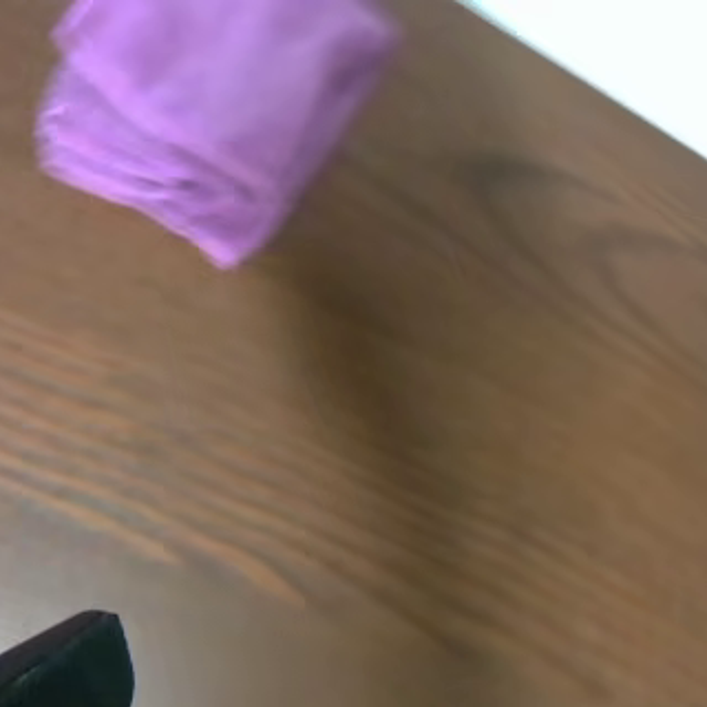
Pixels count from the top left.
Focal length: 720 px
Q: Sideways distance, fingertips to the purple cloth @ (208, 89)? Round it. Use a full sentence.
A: The lateral move that lines the hand up with the purple cloth @ (208, 89) is 11 cm left.
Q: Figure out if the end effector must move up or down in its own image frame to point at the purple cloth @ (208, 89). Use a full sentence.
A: Judging by the wrist camera, the tool tip reaches alignment with the purple cloth @ (208, 89) by moving up.
